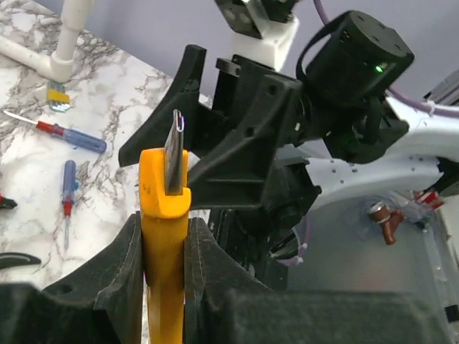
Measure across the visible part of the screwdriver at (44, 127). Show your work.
Actual size ≈ 14.9 cm
Opposite edges: (6, 115), (105, 148)
Apparent size = sqrt((105 - 6)^2 + (148 - 115)^2) = 104 px
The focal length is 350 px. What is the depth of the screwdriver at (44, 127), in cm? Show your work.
Depth = focal length * actual size / apparent size = 350 * 14.9 / 104 = 50.1 cm
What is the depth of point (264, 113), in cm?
24.0
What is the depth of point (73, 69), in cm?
61.2
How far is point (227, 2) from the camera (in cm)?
26.2
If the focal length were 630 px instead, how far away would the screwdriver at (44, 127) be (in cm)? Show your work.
Depth = focal length * actual size / apparent size = 630 * 14.9 / 104 = 90.3 cm
